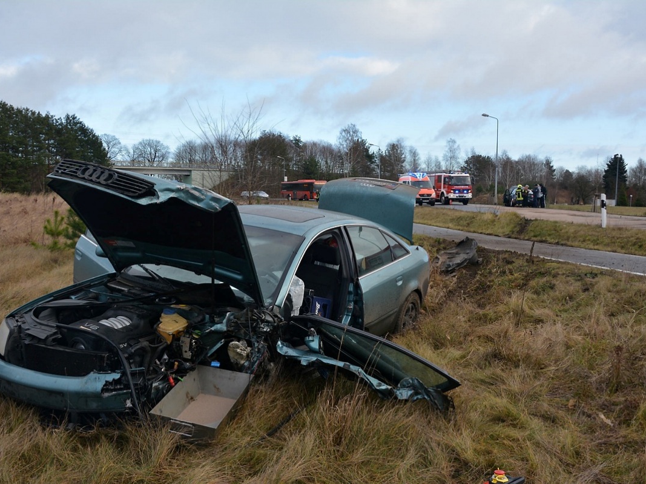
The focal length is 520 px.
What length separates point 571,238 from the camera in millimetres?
13628

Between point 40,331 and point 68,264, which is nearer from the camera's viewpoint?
point 40,331

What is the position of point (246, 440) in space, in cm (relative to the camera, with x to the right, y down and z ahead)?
(-45, 118, 310)

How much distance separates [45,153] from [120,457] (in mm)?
47866

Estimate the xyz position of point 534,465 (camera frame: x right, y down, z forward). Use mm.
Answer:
(1248, 1321, 3087)

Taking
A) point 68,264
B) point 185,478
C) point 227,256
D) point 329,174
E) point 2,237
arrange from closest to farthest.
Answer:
point 185,478 → point 227,256 → point 68,264 → point 2,237 → point 329,174

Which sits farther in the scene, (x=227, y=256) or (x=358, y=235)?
(x=358, y=235)

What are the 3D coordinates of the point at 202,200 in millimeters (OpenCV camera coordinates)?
(-693, -239, 3001)

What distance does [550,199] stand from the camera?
7382 cm

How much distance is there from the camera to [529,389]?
4.12m

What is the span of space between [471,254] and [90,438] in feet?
25.4

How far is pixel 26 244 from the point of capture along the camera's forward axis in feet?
37.8

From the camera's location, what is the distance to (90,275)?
5.39 meters

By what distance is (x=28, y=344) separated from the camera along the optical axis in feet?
10.2

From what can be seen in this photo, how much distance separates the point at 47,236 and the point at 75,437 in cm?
1093

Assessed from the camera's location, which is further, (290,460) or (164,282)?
(164,282)

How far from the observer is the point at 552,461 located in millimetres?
3134

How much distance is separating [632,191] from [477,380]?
5909 centimetres

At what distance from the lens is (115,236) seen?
4.04 metres

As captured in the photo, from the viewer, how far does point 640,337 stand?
198 inches

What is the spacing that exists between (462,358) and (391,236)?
59.4 inches

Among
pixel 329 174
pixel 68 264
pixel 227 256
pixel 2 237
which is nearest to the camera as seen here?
pixel 227 256

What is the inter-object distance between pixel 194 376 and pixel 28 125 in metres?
50.3
